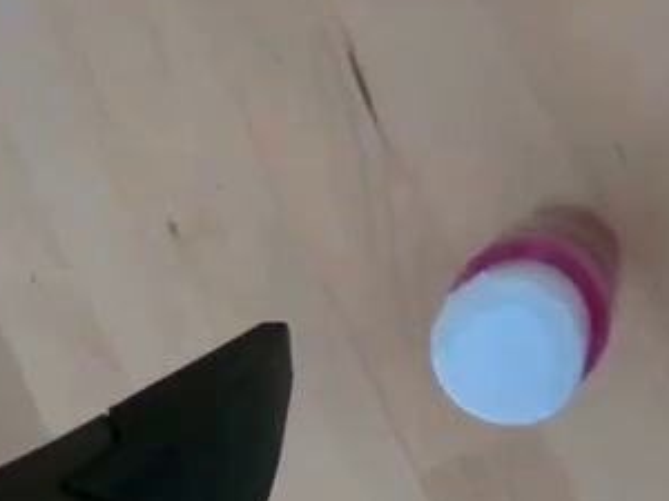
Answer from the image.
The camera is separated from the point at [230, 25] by 0.247 m.
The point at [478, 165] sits 0.219 m from the camera.
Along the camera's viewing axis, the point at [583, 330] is 0.121 m out.
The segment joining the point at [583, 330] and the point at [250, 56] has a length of 0.163 m.
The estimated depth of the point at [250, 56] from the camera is 0.246 m.
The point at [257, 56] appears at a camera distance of 0.245 m.
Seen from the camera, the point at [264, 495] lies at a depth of 0.097 m.
